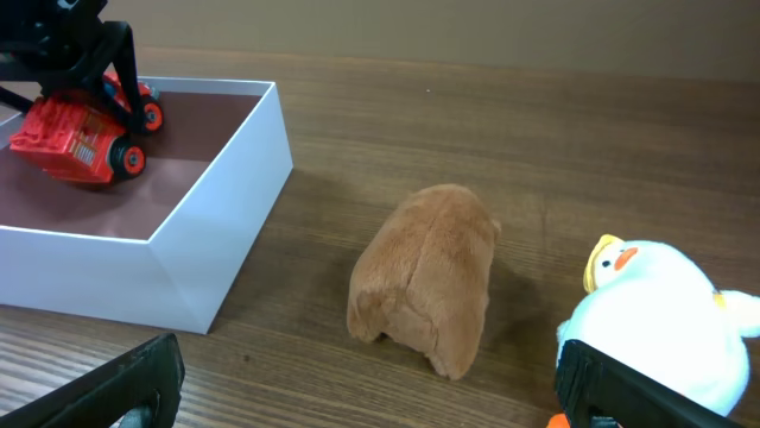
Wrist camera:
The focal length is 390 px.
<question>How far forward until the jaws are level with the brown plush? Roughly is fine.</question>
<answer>89 mm</answer>
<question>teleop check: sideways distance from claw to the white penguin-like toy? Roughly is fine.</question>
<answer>130 mm to the right</answer>
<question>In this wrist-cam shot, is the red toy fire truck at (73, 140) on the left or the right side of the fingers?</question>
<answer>Left</answer>
